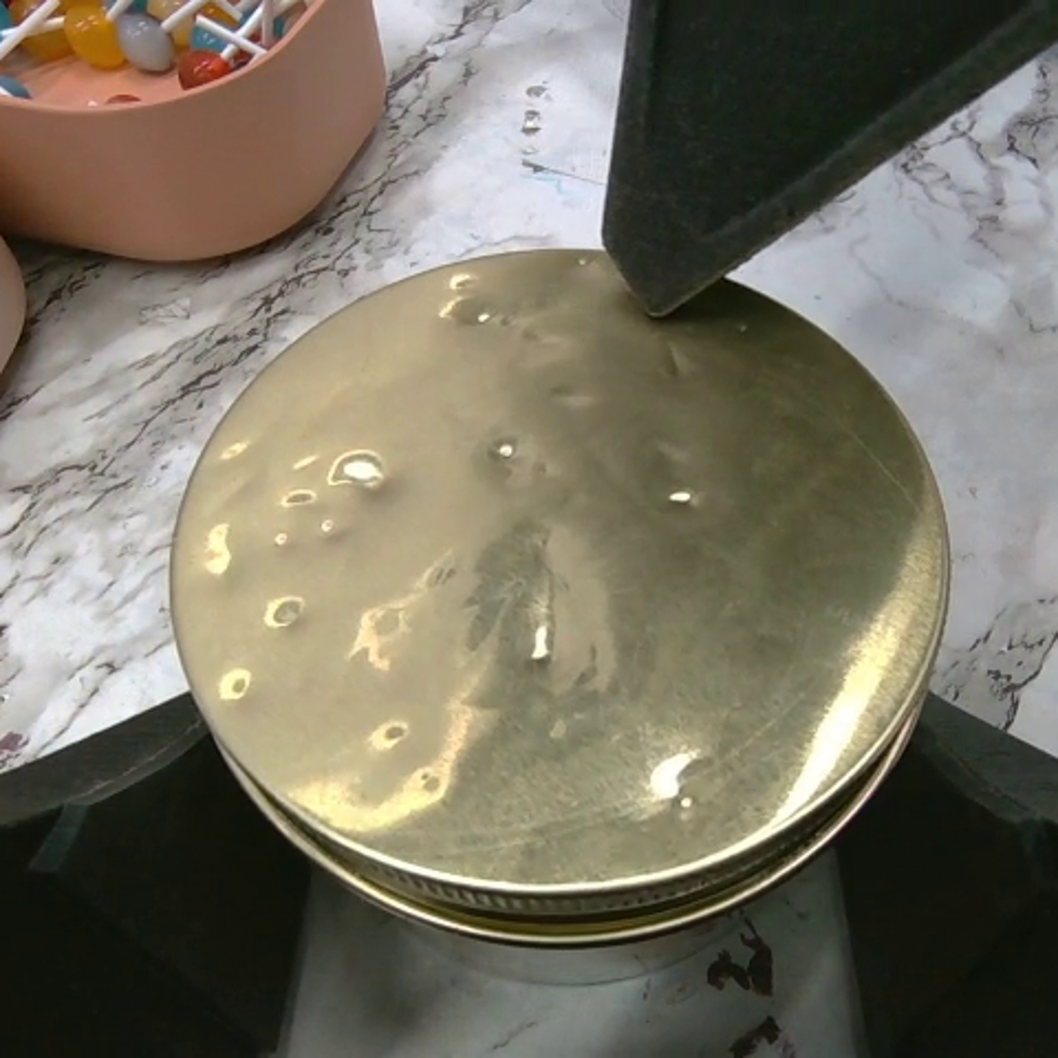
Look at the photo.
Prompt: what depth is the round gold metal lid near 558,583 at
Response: Around 0.086 m.

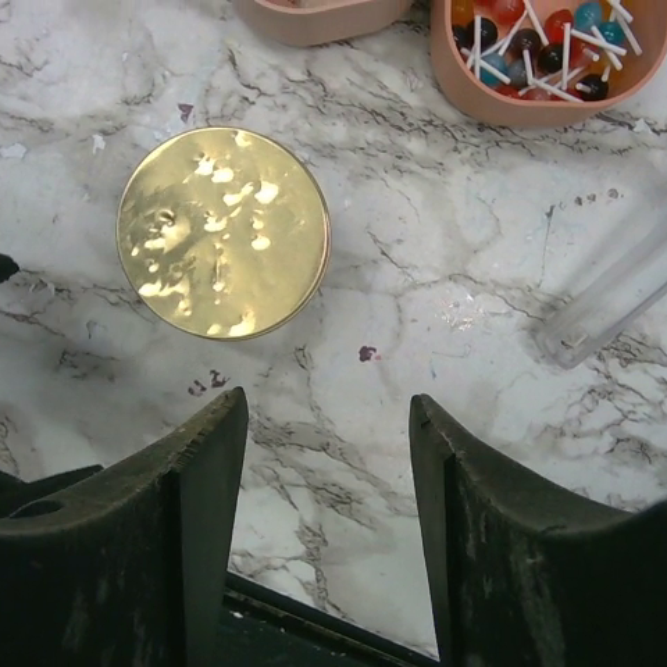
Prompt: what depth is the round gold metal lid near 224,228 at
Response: Around 0.213 m.

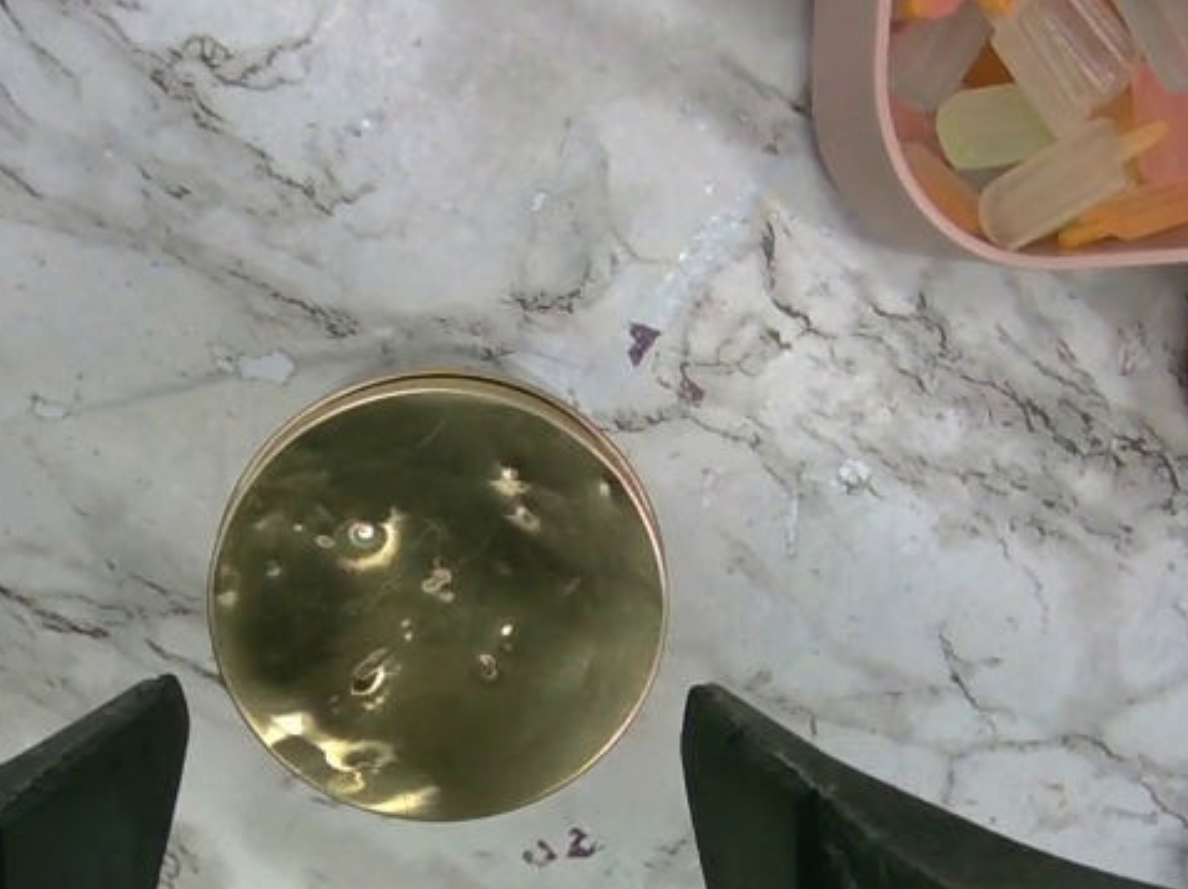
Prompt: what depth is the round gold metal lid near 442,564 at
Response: Around 0.175 m.

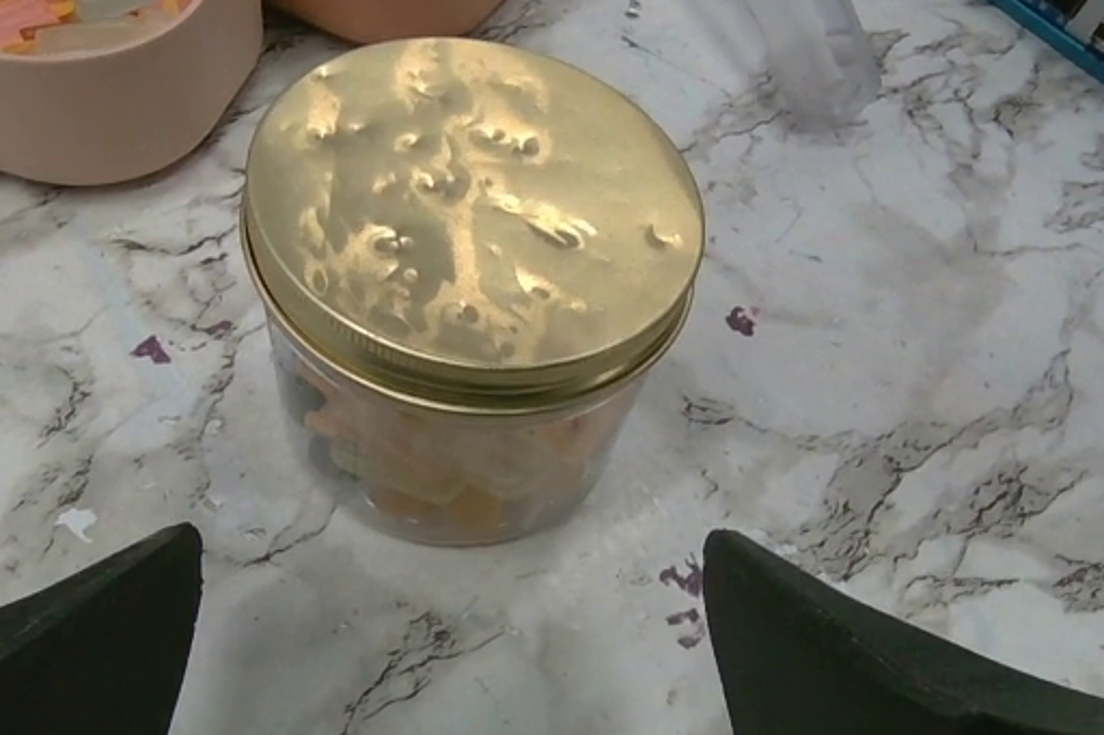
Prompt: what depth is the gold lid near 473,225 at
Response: Around 0.146 m.

